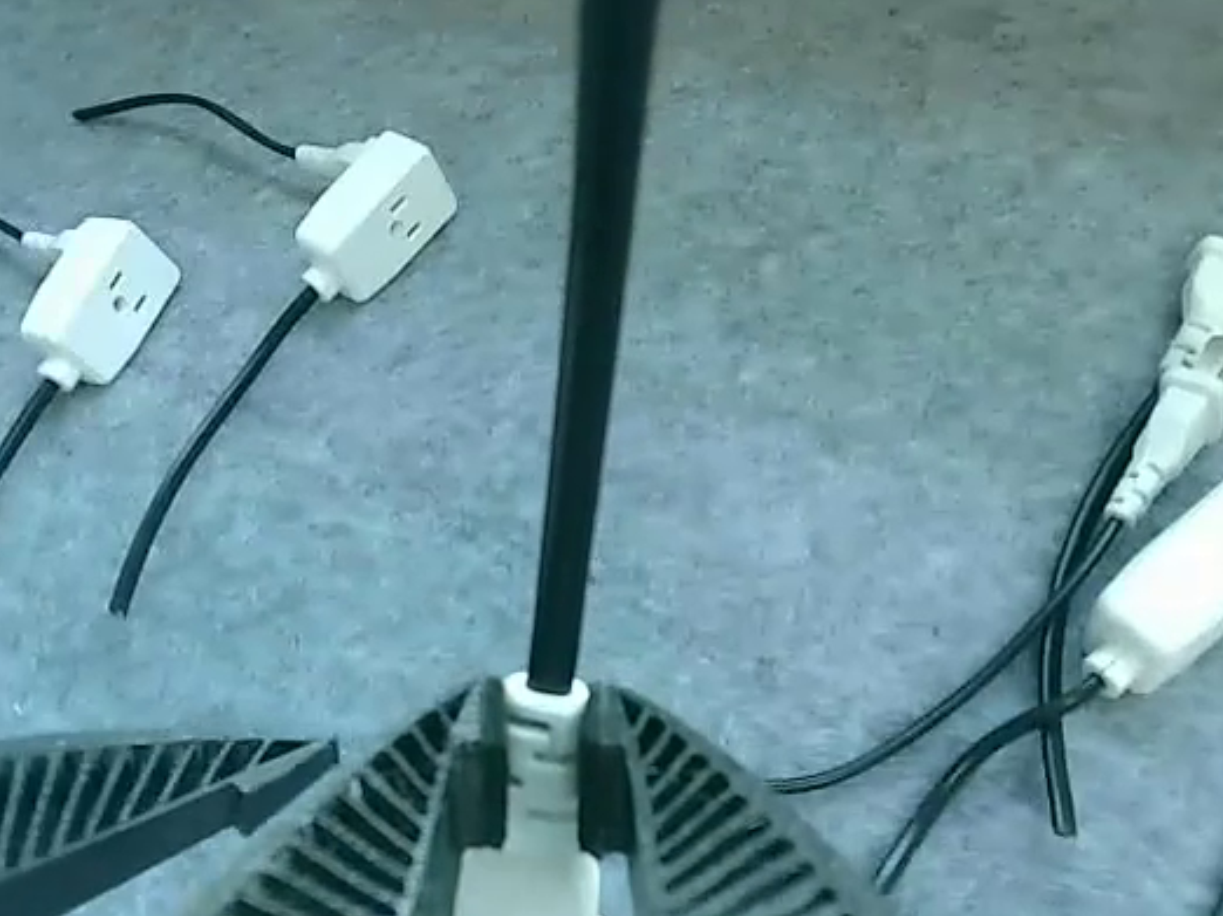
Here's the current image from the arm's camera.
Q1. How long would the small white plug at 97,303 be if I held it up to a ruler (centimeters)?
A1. 5.6 centimeters.

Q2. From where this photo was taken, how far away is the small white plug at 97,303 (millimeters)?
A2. 338 millimeters.

